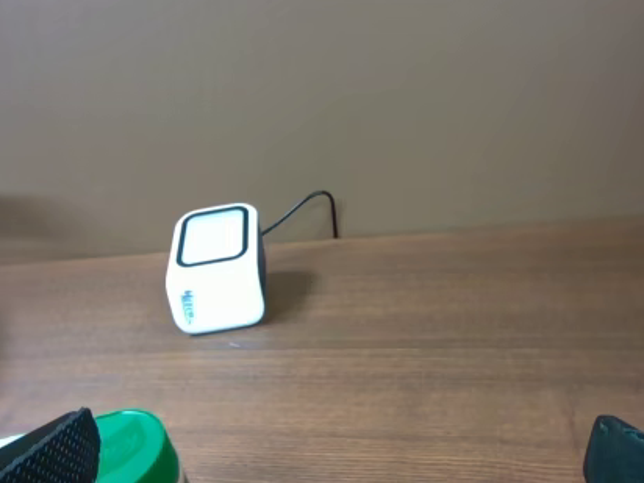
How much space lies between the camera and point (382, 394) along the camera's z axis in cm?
37.2

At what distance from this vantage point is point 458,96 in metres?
0.542

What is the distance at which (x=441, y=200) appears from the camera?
60.1 cm

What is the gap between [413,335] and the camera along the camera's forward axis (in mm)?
431

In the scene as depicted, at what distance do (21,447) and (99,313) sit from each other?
21.25 inches

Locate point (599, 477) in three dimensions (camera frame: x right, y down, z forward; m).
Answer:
(0.050, 0.042, 0.087)

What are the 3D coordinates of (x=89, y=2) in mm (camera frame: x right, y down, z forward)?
(-257, -265, 574)

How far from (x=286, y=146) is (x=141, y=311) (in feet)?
0.820

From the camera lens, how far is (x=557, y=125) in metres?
0.536

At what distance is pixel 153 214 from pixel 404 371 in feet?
1.426

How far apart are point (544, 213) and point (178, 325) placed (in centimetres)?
42.7

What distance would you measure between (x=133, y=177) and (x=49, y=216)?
0.156 metres

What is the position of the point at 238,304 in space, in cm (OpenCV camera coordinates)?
(-7.8, 5.9, 48.2)

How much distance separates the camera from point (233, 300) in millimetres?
481

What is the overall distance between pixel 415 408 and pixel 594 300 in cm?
20.0

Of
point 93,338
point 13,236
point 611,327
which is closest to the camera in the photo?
point 611,327

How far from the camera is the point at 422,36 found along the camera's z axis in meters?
0.522

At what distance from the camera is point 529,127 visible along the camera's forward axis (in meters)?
0.542

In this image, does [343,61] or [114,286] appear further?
[114,286]

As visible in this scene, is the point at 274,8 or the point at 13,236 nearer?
the point at 274,8

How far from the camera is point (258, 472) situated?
1.072ft

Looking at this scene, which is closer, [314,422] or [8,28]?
[314,422]

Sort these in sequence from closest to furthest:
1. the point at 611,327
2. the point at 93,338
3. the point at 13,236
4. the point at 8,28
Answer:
the point at 611,327, the point at 93,338, the point at 8,28, the point at 13,236
